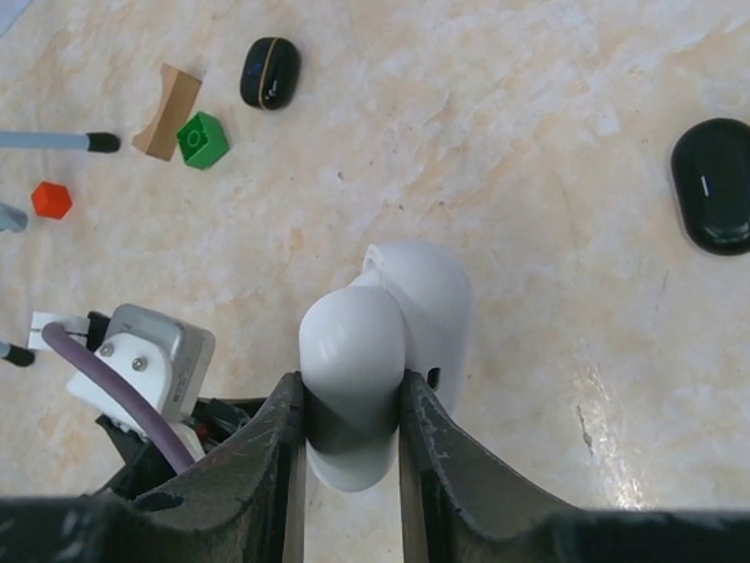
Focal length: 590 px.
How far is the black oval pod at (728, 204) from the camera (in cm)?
28.4
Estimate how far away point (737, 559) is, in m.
0.033
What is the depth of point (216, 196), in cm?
48.2
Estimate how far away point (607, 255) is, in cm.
32.2
